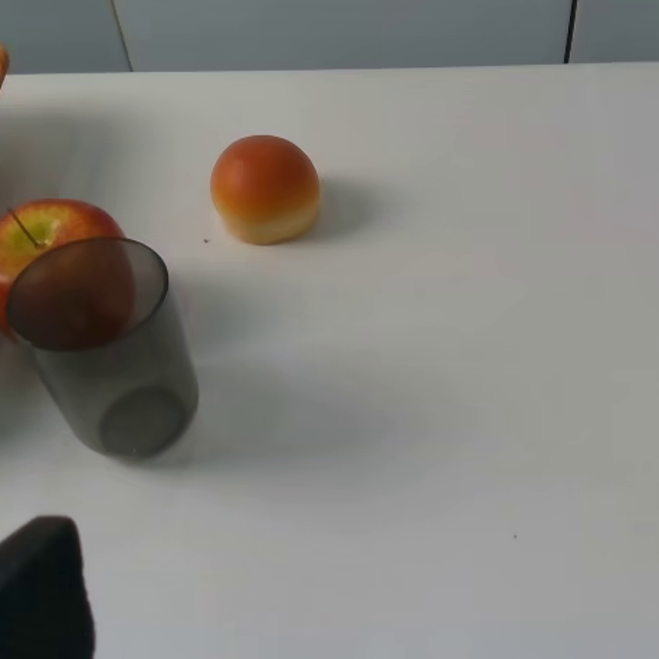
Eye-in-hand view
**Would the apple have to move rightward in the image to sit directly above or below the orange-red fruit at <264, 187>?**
yes

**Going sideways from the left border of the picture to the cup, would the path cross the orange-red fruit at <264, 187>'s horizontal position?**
no

